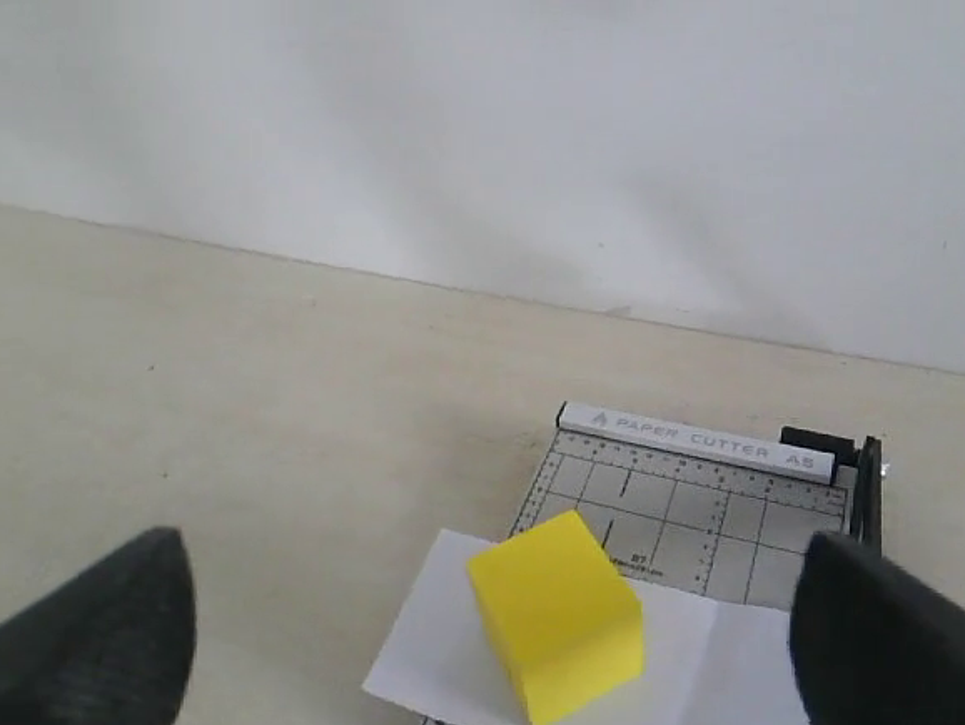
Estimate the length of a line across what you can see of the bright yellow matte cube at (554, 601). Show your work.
Actual size: about 8.3 cm
Endpoints: (521, 532), (600, 695)
Apparent size = sqrt((600 - 521)^2 + (695 - 532)^2) = 181 px
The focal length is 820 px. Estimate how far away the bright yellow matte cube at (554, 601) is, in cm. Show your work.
Depth = focal length * actual size / apparent size = 820 * 8.3 / 181 = 37.6 cm
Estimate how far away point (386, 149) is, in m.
0.652
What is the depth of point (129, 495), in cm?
59.4
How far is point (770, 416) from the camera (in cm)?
56.0
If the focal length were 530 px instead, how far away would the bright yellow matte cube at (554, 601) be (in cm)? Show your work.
Depth = focal length * actual size / apparent size = 530 * 8.3 / 181 = 24.3 cm
